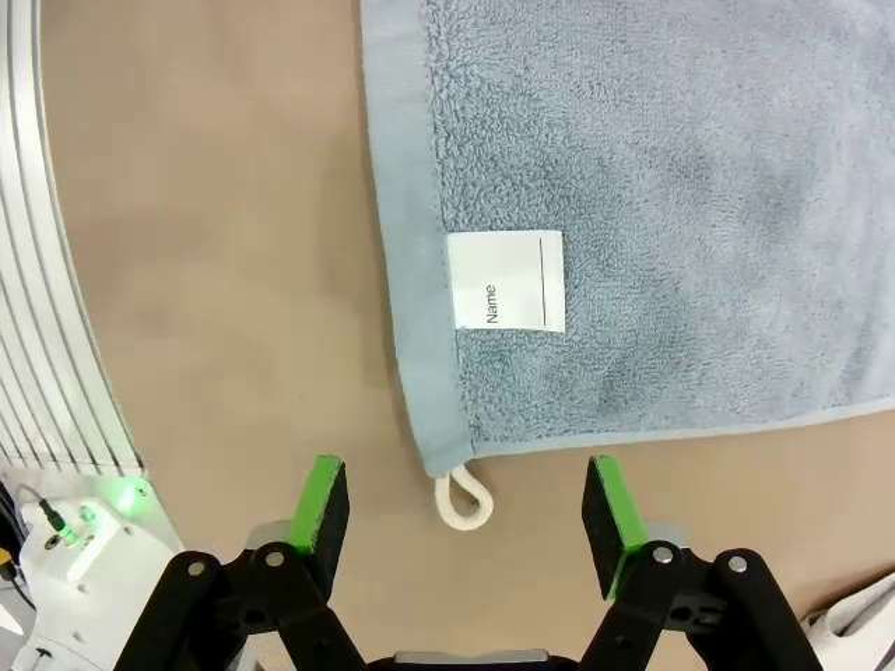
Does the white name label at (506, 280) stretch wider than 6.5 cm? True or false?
False.
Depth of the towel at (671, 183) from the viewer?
Around 13.6 cm.
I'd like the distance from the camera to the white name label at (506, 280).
Around 15.1 cm.
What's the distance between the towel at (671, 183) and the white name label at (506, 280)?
Around 5.9 cm.
